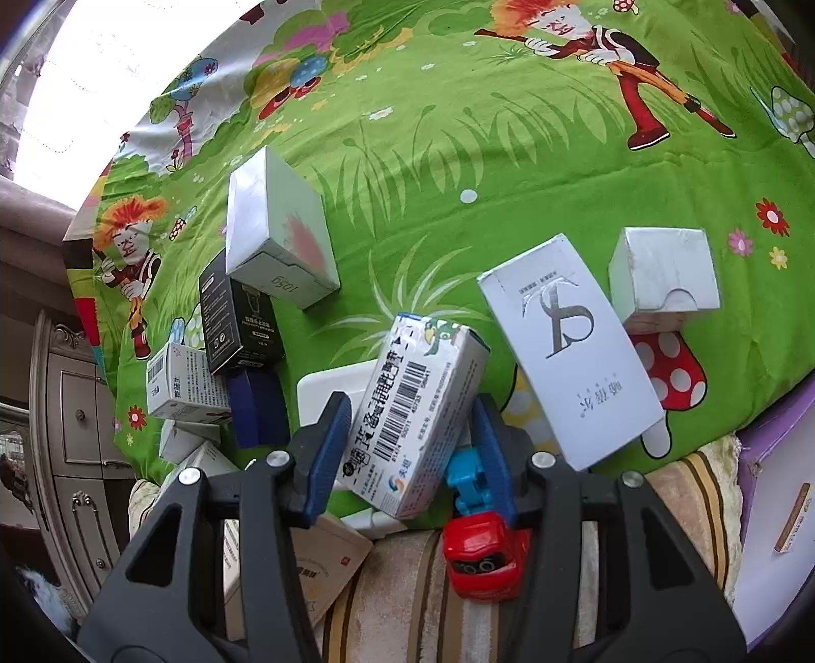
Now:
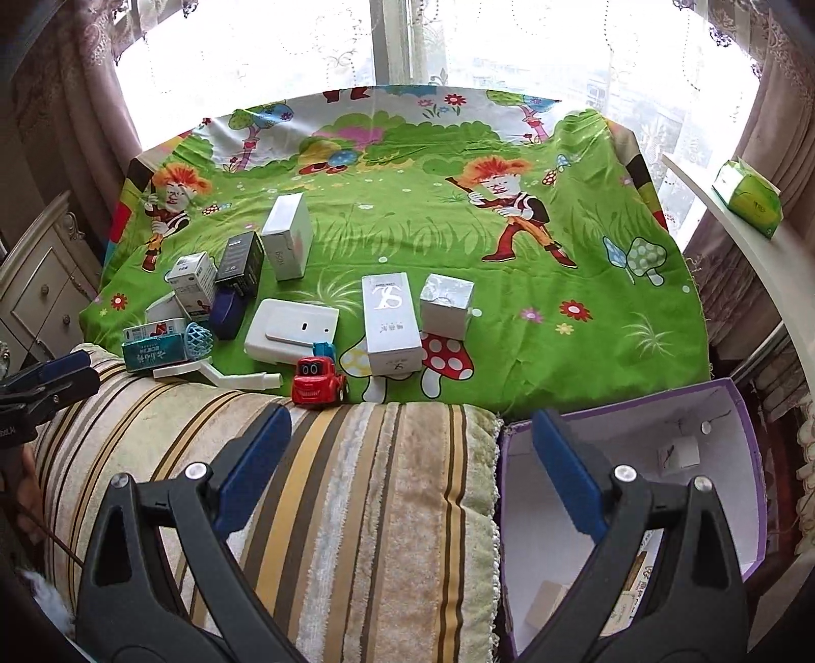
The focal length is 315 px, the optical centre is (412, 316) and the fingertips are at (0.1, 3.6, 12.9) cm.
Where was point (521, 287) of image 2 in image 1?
[707, 190]
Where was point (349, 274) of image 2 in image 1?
[421, 250]
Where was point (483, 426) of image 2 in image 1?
[732, 480]
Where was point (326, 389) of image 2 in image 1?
[516, 582]
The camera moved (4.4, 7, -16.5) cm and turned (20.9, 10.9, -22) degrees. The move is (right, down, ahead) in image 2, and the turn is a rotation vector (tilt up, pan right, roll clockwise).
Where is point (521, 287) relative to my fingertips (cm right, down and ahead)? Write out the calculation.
In image 1: (707, 190)
Lens distortion: large, but it mostly cancels out here
Corrected for the turn = (707, 190) rotated by (-20.9, -10.9, 22) degrees = (609, 406)
Shift in y = 406 − 287 = 119 px
Pixels from centre = 406 − 316 = 90 px
Depth = (focal length × move down − pixels from centre × move ahead) ÷ shift = (315 × 7 − 90 × (-16.5)) ÷ 119 = (2205 − (-1485)) ÷ 119 = 3690 ÷ 119 = 31.0 cm
Right of the camera ≈ 11.2 cm
Down from the camera ≈ -3.0 cm
Offset = (right, down, depth) − fingertips = (11.2, -3.0, 31.0) − (0.1, 3.6, 12.9) = (11.1, -6.6, 18.1) cm
Between the fingers? no
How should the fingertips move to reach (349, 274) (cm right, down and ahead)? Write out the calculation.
In image 1: (421, 250)
Lens distortion: small
Corrected for the turn = (421, 250) rotated by (-20.9, -10.9, 22) degrees = (364, 360)
Shift in y = 360 − 274 = 86 px
Pixels from centre = 360 − 316 = 44 px
Depth = (focal length × move down − pixels from centre × move ahead) ÷ shift = (315 × 7 − 44 × (-16.5)) ÷ 86 = (2205 − (-726)) ÷ 86 = 2931 ÷ 86 = 34.1 cm
Right of the camera ≈ -7.0 cm
Down from the camera ≈ -4.7 cm
Offset = (right, down, depth) − fingertips = (-7.0, -4.7, 34.1) − (0.1, 3.6, 12.9) = (-7.1, -8.3, 21.2) cm
Between the fingers? no
